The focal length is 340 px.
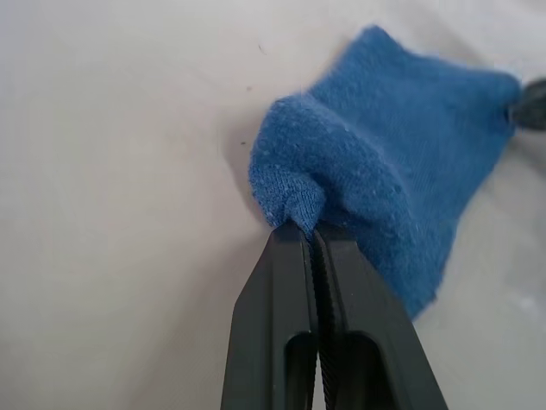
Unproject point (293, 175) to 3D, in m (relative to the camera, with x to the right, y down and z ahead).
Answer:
(0.006, -0.008, 0.096)

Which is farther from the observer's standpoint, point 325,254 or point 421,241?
point 421,241

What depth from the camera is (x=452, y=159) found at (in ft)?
0.443

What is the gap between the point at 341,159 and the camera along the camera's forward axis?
0.094 meters

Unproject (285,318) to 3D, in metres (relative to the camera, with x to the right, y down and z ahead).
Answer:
(0.002, 0.020, 0.061)

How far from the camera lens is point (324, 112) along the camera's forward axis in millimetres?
100

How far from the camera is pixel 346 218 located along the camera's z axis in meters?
0.096

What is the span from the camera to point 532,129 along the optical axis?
0.498 feet

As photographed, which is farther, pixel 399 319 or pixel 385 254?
pixel 385 254

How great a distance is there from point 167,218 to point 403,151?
3.46 inches

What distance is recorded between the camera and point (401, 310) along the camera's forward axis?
0.210ft

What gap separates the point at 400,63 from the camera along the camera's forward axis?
0.496 feet

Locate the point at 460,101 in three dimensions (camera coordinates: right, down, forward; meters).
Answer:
(0.081, -0.045, 0.145)

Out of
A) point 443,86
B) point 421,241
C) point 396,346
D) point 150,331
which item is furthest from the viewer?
point 443,86

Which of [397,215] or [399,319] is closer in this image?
[399,319]

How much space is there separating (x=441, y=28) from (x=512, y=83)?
6.3 centimetres

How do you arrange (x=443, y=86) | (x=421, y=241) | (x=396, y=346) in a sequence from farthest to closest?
(x=443, y=86)
(x=421, y=241)
(x=396, y=346)

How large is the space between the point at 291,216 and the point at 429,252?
0.050 metres

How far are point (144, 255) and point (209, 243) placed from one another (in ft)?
0.059

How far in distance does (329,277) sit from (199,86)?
85mm

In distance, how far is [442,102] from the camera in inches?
5.68

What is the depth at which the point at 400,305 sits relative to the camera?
6.5 cm
